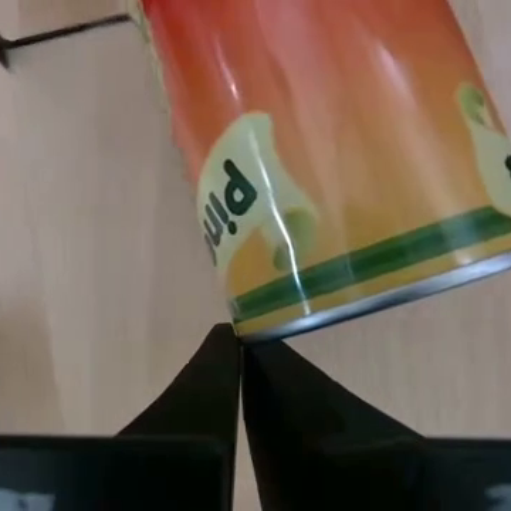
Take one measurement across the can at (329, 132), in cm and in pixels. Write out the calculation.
Physical size ≈ 5.9 cm
Edges: (189, 177), (485, 83)
Size in the image = √((485 - 189)² + (177 - 83)²) = 311 px
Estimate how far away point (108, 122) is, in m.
0.16
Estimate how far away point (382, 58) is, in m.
0.08
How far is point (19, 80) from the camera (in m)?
0.16
